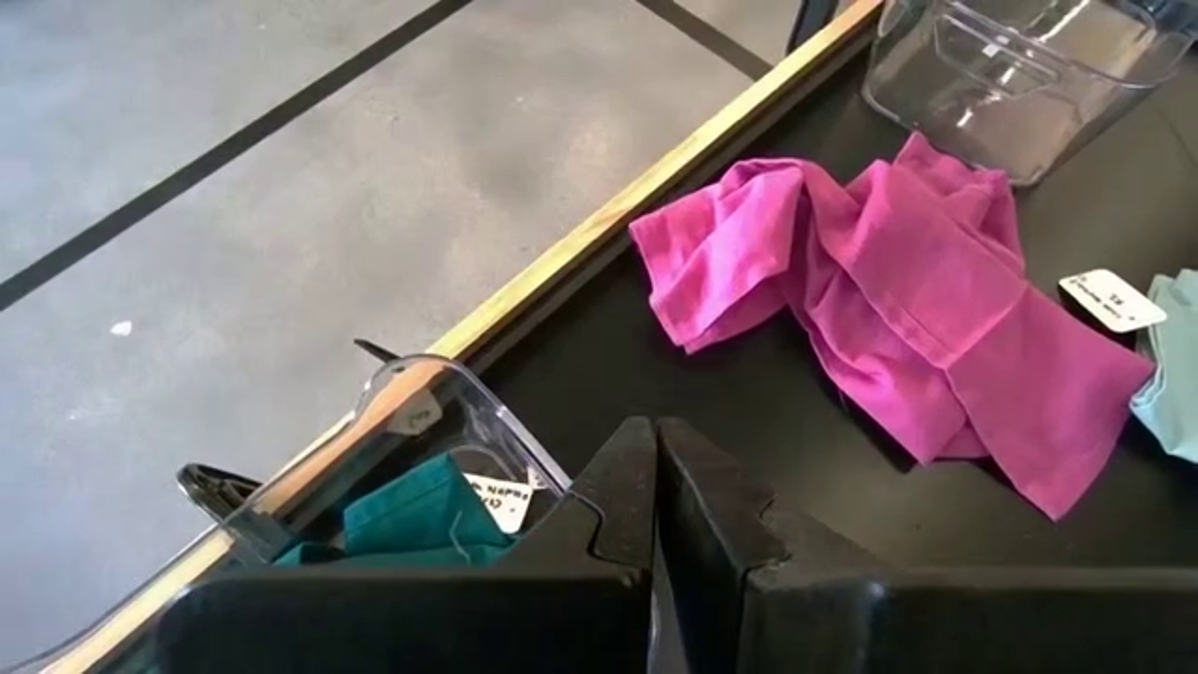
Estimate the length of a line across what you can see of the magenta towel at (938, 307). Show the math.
Physical size ≈ 27.7 cm
Edges: (697, 191), (1128, 398)
Apparent size = √((1128 − 697)² + (398 − 191)²) = 478 px
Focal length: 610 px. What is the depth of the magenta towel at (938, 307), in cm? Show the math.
Distance = focal length × physical size ÷ apparent size = 610 × 27.7 ÷ 478 = 35.3 cm
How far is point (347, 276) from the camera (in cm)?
143.1
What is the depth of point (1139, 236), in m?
0.407
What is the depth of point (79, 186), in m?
1.564
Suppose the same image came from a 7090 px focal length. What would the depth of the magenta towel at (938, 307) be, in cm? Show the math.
Distance = focal length × physical size ÷ apparent size = 7090 × 27.7 ÷ 478 = 410.9 cm
